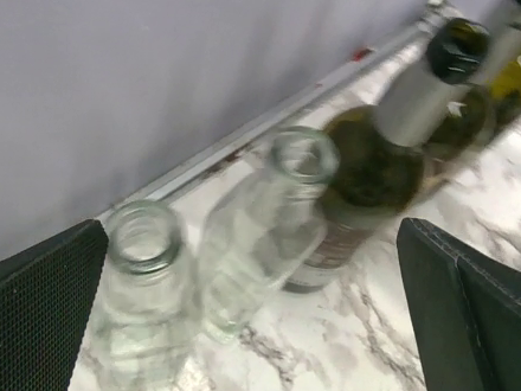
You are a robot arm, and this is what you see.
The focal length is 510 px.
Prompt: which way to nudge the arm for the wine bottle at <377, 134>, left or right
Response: right

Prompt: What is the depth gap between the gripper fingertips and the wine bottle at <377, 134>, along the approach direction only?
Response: ~0.110 m

